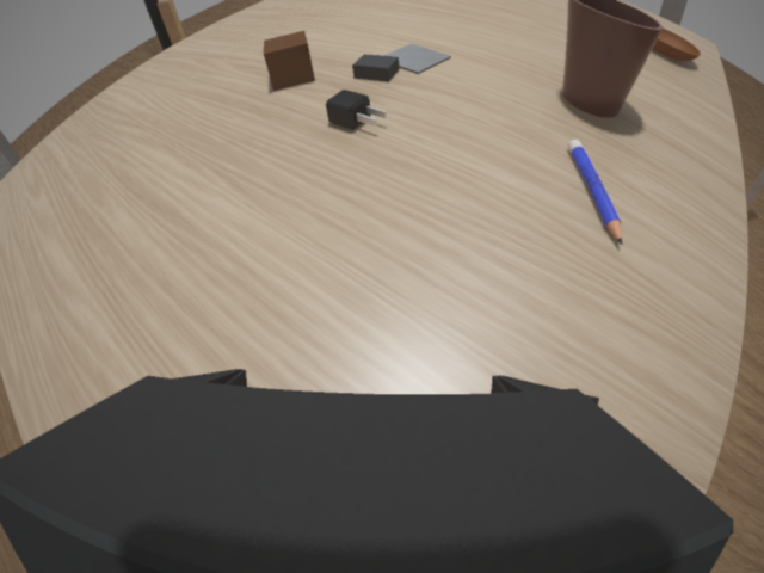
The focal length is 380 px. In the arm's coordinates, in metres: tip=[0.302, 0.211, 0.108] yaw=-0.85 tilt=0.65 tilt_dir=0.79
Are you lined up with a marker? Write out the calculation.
Marker: pixel (596, 189)
Going straight down, the gripper lands at: (373, 402)
Offset right in the image ≈ 0.146 m
Offset up in the image ≈ 0.133 m
Image right, in the arm's axes = (cos(yaw), sin(yaw)) = (cos(-0.85), sin(-0.85)) = (0.660, -0.751)
Image up, in the arm's axes = (-sin(yaw), cos(yaw)) = (0.751, 0.660)
Move = offset right × image right + offset up × image up = 0.146 × (0.660, -0.751) + 0.133 × (0.751, 0.660) = (0.196, -0.022) m
Goal = tip + move = (0.302, 0.211) + (0.196, -0.022) = (0.498, 0.189) m
Length of the move = √(0.196² + (-0.022)²) = 0.197 m
Lined up (within 0.02 m)? 0.197 ≥ 0.02, so no
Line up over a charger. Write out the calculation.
Charger: pixel (351, 110)
Going straight down, the gripper lands at: (373, 402)
Offset right in the image ≈ -0.024 m
Offset up in the image ≈ 0.207 m
Image right, in the arm's axes = (cos(yaw), sin(yaw)) = (cos(-0.85), sin(-0.85)) = (0.660, -0.751)
Image up, in the arm's axes = (-sin(yaw), cos(yaw)) = (0.751, 0.660)
Move = offset right × image right + offset up × image up = -0.024 × (0.660, -0.751) + 0.207 × (0.751, 0.660) = (0.140, 0.155) m
Goal = tip + move = (0.302, 0.211) + (0.140, 0.155) = (0.442, 0.366) m
Length of the move = √(0.140² + 0.155²) = 0.209 m
Lined up before moving (within 0.02 m)? 0.209 ≥ 0.02, so no
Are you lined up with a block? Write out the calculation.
Block: pixel (376, 67)
Going straight down, the gripper lands at: (373, 402)
Offset right in the image ≈ -0.008 m
Offset up in the image ≈ 0.294 m
Image right, in the arm's axes = (cos(yaw), sin(yaw)) = (cos(-0.85), sin(-0.85)) = (0.660, -0.751)
Image up, in the arm's axes = (-sin(yaw), cos(yaw)) = (0.751, 0.660)
Move = offset right × image right + offset up × image up = -0.008 × (0.660, -0.751) + 0.294 × (0.751, 0.660) = (0.216, 0.200) m
Goal = tip + move = (0.302, 0.211) + (0.216, 0.200) = (0.518, 0.411) m
Length of the move = √(0.216² + 0.200²) = 0.294 m
Lined up (within 0.02 m)? 0.294 ≥ 0.02, so no
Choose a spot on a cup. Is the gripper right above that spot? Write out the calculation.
Cup: pixel (605, 54)
Going straight down, the gripper lands at: (373, 402)
Offset right in the image ≈ 0.182 m
Offset up in the image ≈ 0.239 m
Image right, in the arm's axes = (cos(yaw), sin(yaw)) = (cos(-0.85), sin(-0.85)) = (0.660, -0.751)
Image up, in the arm's axes = (-sin(yaw), cos(yaw)) = (0.751, 0.660)
Move = offset right × image right + offset up × image up = 0.182 × (0.660, -0.751) + 0.239 × (0.751, 0.660) = (0.300, 0.021) m
Goal = tip + move = (0.302, 0.211) + (0.300, 0.021) = (0.602, 0.232) m
Length of the move = √(0.300² + 0.021²) = 0.301 m
Lined up (within 0.02 m)? 0.301 ≥ 0.02, so no
